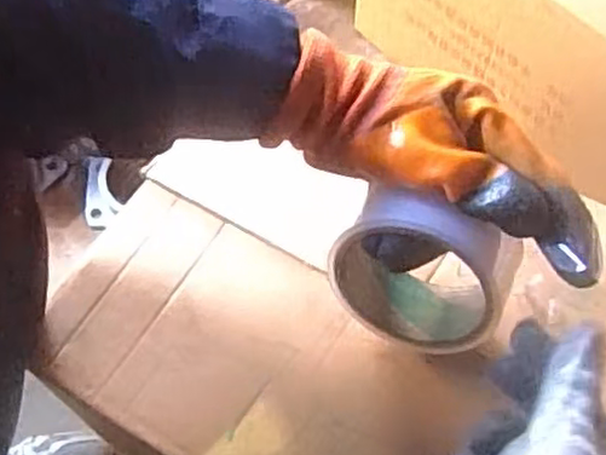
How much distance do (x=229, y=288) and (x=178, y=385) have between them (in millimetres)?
65

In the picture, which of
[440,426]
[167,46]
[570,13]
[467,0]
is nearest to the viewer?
[167,46]

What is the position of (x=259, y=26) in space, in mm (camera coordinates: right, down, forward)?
(-19, -89, 362)

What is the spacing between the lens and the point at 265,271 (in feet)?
1.538

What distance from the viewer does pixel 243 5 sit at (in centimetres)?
36.5

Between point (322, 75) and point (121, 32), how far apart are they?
8.8 cm

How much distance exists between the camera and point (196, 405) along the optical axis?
1.434ft

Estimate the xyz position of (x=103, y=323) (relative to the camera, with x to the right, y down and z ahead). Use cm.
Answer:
(-11.9, 5.8, 47.1)

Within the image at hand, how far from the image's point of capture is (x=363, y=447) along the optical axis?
0.410m

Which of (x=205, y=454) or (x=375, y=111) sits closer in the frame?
(x=375, y=111)

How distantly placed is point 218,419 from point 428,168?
0.187 m

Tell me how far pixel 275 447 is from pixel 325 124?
0.177m

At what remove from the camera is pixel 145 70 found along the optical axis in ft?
1.137

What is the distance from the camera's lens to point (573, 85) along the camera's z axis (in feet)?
2.155

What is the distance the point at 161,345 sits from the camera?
46.1 cm

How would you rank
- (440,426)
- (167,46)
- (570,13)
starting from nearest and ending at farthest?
(167,46), (440,426), (570,13)

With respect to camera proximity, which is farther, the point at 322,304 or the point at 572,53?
the point at 572,53

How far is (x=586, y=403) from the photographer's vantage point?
31.8cm

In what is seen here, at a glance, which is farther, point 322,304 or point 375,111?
point 322,304

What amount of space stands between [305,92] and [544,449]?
0.188 meters

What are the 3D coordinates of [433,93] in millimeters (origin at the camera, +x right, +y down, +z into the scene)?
(60, -61, 363)

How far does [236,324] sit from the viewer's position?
0.457 metres
